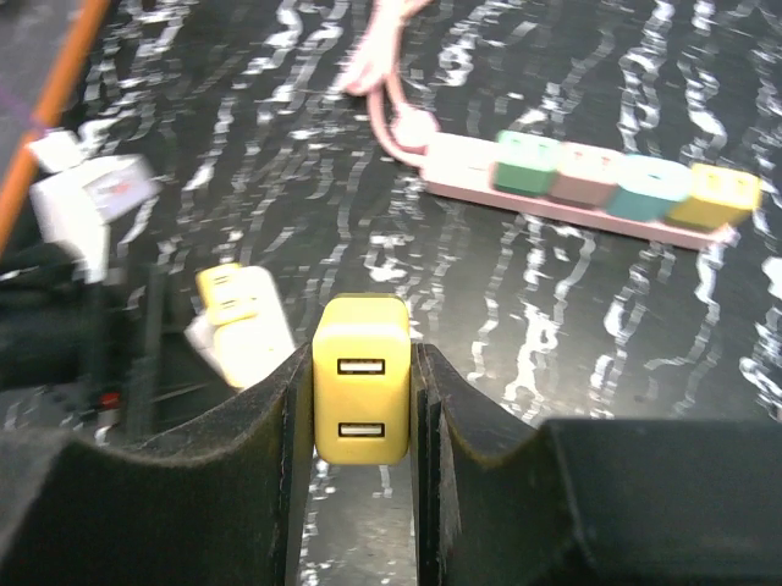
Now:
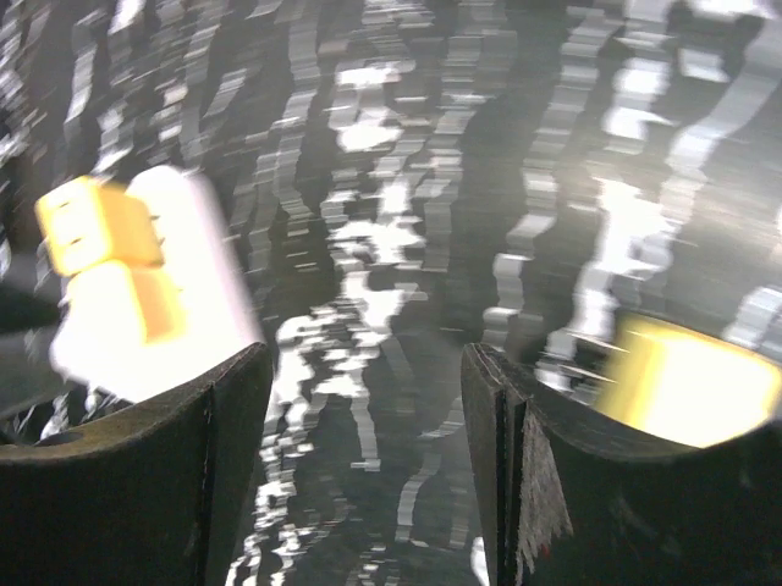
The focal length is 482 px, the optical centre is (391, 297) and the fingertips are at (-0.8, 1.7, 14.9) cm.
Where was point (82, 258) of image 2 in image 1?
[231, 314]
